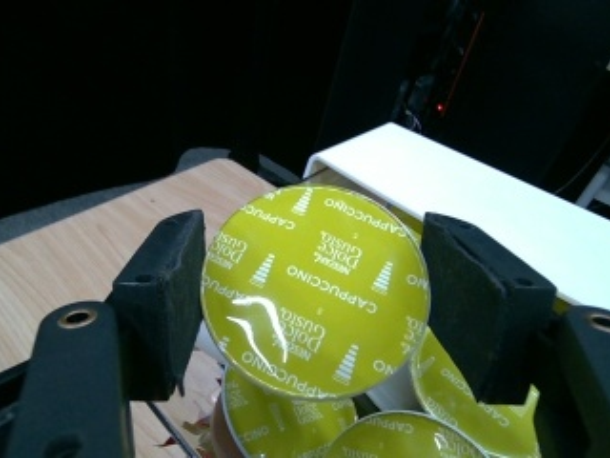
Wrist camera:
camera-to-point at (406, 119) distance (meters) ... 1.80
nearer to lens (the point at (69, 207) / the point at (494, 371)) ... point at (494, 371)
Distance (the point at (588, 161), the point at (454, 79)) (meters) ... 0.60
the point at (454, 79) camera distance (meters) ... 1.77
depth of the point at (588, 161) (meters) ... 1.65
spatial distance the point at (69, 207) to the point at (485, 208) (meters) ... 1.29
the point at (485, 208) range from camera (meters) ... 0.17
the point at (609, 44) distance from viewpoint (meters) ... 1.20
